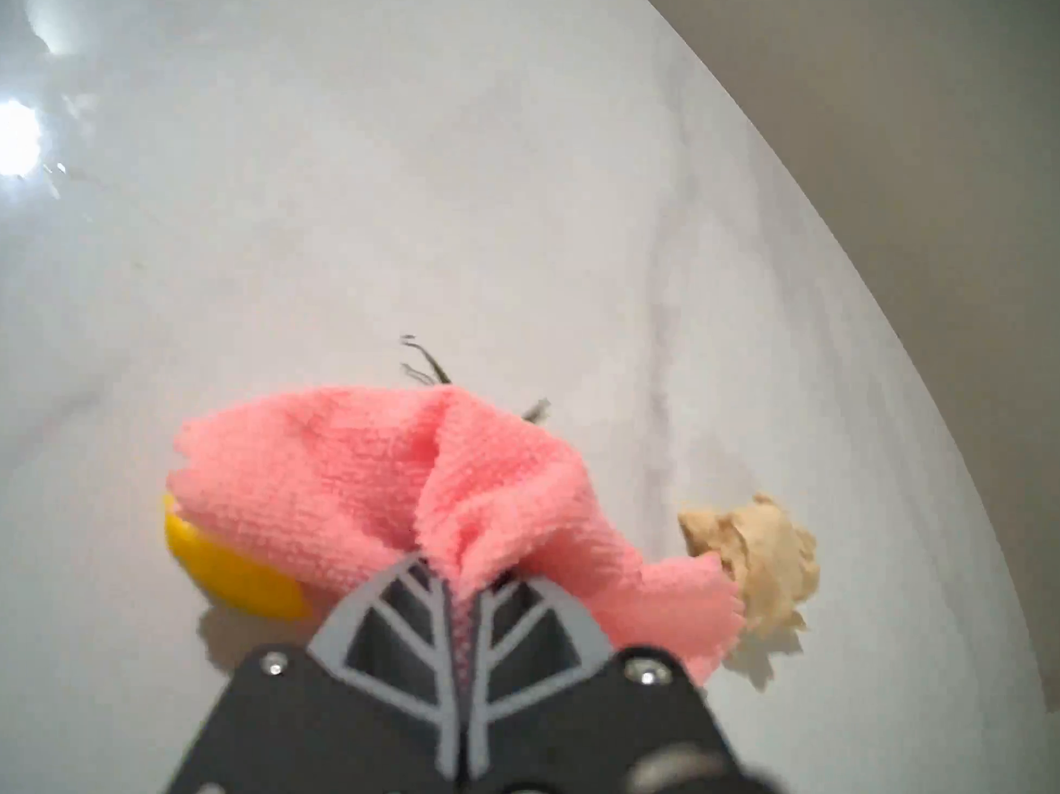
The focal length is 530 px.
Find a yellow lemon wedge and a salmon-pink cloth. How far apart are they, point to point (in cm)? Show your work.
Yellow lemon wedge: at (226, 567), depth ~ 10.1 cm
Salmon-pink cloth: at (383, 488), depth ~ 11.4 cm
Gap across the image ~ 3.3 cm
Depth gap = 11.4 - 10.1 = 1.3 cm
Straight-line distance = sqrt(gap across the image**2 + depth gap**2) = sqrt(3.3**2 + 1.3**2) = 3.5 cm
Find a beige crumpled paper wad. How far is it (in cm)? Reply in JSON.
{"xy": [751, 567], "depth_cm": 16.7}
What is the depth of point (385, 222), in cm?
17.5
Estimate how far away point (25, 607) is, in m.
0.084
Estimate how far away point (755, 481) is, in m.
0.239
